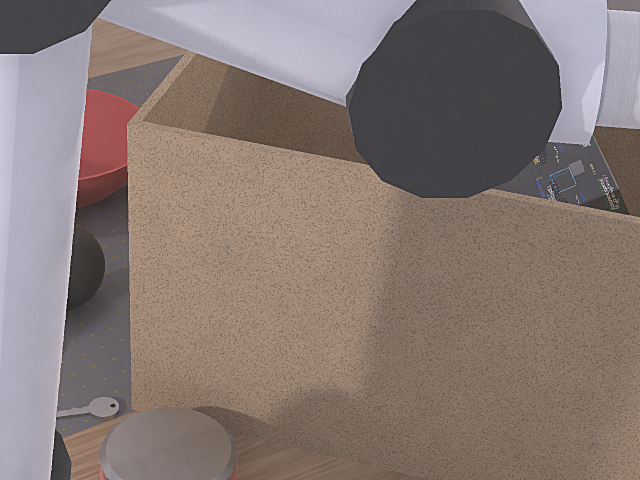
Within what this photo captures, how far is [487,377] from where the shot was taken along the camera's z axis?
2.713 feet

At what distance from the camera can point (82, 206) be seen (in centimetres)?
110.7

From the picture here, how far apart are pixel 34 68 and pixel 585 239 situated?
1.201ft

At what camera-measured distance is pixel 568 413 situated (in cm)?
82.5

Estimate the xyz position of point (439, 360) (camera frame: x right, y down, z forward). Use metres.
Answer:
(0.073, 0.073, 0.830)

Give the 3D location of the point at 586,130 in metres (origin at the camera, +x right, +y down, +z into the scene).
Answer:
(0.115, -0.047, 0.589)

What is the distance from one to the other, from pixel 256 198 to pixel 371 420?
0.170 metres

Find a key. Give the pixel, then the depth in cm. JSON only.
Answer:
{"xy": [94, 410], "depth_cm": 91.2}

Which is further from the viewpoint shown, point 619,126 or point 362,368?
point 362,368

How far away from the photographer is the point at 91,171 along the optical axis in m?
1.164

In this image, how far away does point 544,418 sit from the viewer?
0.832m

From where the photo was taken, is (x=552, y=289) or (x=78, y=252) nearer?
(x=552, y=289)

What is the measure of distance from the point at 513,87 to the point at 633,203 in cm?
48.4

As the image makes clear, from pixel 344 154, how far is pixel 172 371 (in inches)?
10.26

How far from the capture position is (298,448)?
899 mm

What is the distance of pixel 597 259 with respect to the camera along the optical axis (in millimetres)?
763

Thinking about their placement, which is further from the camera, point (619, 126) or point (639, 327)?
point (639, 327)

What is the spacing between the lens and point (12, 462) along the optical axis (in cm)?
60.9
